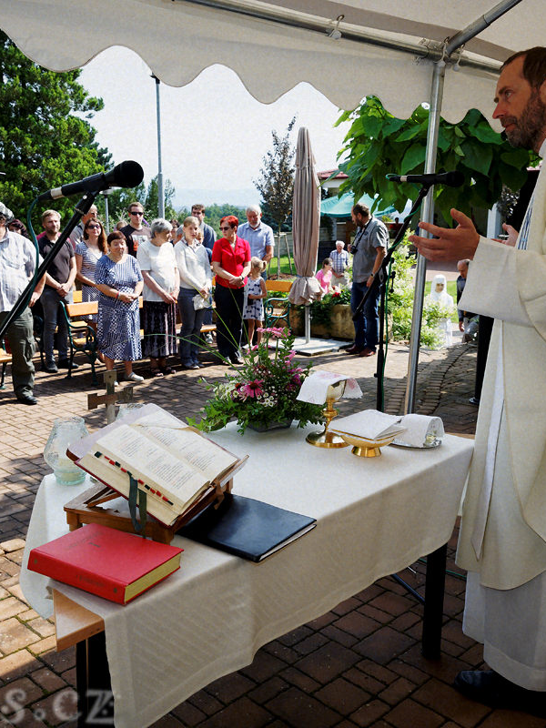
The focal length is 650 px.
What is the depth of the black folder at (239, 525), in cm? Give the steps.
Endpoints: (178, 532), (315, 521)
Real size ≈ 38.5 cm
Apparent size = √((315 - 178)² + (532 - 521)²) = 137 px
Depth = focal length × real size / apparent size = 650 × 38.5 / 137 = 182.7 cm
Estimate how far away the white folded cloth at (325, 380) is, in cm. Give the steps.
Endpoints: (301, 386), (362, 394)
Real size ≈ 24.7 cm
Apparent size = √((362 - 301)² + (394 - 386)²) = 62 px
Depth = focal length × real size / apparent size = 650 × 24.7 / 62 = 259.0 cm
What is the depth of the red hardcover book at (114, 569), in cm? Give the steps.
Endpoints: (27, 567), (182, 549)
Real size ≈ 36.5 cm
Apparent size = √((182 - 27)² + (567 - 549)²) = 156 px
Depth = focal length × real size / apparent size = 650 × 36.5 / 156 = 152.1 cm
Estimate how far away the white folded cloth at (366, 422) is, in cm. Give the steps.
Endpoints: (333, 420), (400, 430)
Real size ≈ 26.7 cm
Apparent size = √((400 - 333)² + (430 - 420)²) = 68 px
Depth = focal length × real size / apparent size = 650 × 26.7 / 68 = 255.2 cm
